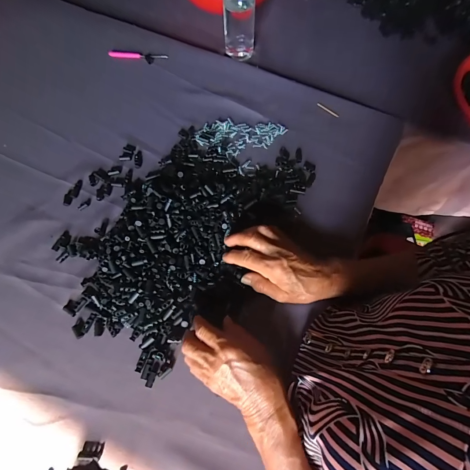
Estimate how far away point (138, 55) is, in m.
0.57
